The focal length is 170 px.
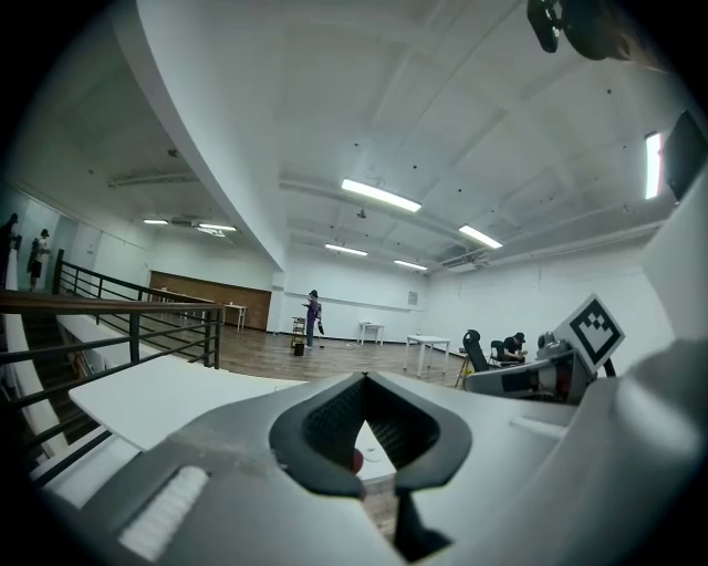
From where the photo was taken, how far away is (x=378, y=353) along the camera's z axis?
15.319 ft

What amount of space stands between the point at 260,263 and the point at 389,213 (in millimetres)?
4471

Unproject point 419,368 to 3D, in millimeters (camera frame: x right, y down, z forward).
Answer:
(1189, 1606, 3027)

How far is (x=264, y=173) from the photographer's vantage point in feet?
6.810

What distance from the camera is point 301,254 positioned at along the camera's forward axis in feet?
18.194

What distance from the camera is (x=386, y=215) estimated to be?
11.413 feet

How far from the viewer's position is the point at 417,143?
1945 mm

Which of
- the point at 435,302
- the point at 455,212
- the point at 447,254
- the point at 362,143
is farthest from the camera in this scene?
the point at 435,302

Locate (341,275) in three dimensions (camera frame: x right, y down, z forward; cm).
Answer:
(-65.3, -42.8, 585.9)

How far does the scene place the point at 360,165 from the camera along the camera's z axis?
251.5 cm

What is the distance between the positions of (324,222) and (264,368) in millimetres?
3795

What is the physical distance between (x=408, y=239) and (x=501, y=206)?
2585 mm

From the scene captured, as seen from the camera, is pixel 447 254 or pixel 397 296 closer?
pixel 447 254

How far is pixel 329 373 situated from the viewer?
277.4 cm

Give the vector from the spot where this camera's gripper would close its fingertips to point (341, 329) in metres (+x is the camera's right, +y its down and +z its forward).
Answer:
(-0.658, 1.431, 5.642)

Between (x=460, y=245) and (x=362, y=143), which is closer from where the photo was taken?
(x=362, y=143)

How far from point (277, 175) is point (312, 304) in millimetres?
3085

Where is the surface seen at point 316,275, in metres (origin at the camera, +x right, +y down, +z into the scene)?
(-1.475, -0.418, 5.638)

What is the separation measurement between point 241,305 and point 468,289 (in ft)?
24.575

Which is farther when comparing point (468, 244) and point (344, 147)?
point (468, 244)

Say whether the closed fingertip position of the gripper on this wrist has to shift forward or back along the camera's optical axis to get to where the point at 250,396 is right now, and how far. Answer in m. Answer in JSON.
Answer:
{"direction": "forward", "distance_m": 0.437}

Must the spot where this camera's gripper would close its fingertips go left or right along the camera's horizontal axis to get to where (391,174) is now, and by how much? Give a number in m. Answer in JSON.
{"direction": "right", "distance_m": 0.553}

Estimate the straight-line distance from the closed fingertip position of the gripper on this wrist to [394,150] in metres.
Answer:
3.050

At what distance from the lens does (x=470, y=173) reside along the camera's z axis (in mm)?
2225

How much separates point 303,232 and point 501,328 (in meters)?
5.981

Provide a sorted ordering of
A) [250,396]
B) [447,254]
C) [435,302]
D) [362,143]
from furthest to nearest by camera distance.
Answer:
[435,302], [447,254], [362,143], [250,396]

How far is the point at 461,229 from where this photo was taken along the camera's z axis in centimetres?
267.8
